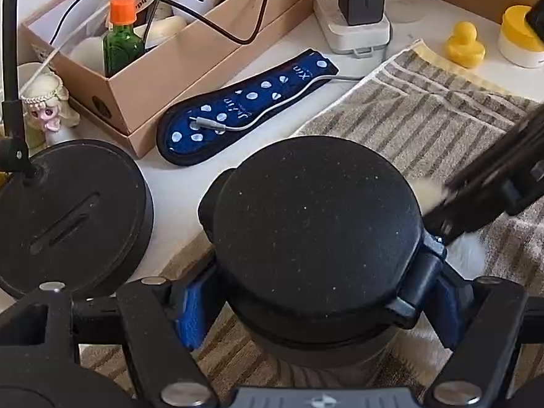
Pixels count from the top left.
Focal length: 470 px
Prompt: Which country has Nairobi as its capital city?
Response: Kenya

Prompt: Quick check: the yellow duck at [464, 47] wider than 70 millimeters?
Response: No.

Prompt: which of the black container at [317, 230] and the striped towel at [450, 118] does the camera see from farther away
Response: Probably the striped towel.

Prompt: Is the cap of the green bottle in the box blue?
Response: No, the cap is orange.

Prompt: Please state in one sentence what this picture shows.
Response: The picture shows a robotic gripper around a cup with a black lid, above a table holding a striped towel and assorted small items.

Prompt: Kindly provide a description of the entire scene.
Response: A black gripper is positioned around a dark-lidded cup in the foreground, with a striped towel spread over a white surface beneath it. Behind it are a blue spotted fabric item with a pale cable lying across it, an open box containing a green bottle with an orange cap, and a small yellow duck. A round black object and a small figurine stand on the left, while part of another dark mechanical device enters from the right.

